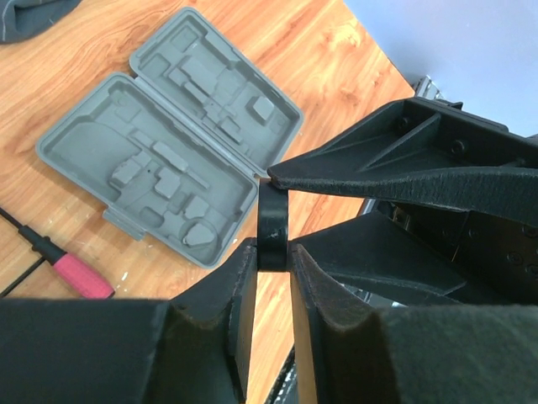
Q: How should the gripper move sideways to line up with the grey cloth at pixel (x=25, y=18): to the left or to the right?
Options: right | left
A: left
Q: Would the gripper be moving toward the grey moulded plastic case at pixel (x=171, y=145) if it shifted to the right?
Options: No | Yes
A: No
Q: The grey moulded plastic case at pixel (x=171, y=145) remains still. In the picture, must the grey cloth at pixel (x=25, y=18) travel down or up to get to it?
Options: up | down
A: down
